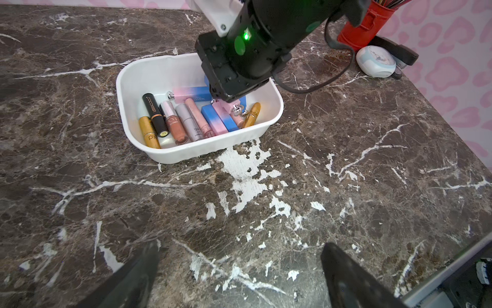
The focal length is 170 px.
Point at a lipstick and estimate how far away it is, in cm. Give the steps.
Location: (149, 99)
Opposite edges: (146, 93), (164, 136)
Apparent size = sqrt((164 - 146)**2 + (136 - 93)**2) = 47 px
Real size ~ 8.2 cm
Distance = focal length * real size / apparent size = 170 * 8.2 / 47 = 29.7 cm
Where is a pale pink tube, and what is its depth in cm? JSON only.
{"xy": [200, 120], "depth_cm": 30.6}
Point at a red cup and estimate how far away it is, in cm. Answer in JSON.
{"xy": [357, 36], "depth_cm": 50.9}
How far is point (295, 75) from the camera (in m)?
0.44
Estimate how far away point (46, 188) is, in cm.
23.2
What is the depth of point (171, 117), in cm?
29.0
